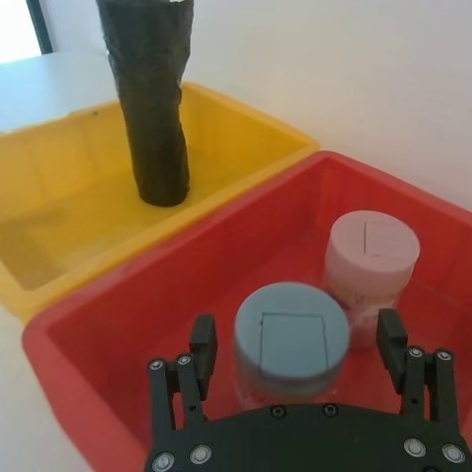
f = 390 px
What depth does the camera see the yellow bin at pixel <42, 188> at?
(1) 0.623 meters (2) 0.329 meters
2
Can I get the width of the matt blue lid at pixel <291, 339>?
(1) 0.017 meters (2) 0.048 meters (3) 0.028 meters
2
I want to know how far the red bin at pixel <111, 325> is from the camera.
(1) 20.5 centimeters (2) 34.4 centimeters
1
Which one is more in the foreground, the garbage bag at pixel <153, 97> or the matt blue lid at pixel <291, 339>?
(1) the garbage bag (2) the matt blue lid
2
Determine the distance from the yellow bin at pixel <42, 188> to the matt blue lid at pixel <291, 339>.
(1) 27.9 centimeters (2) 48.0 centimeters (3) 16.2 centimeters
1
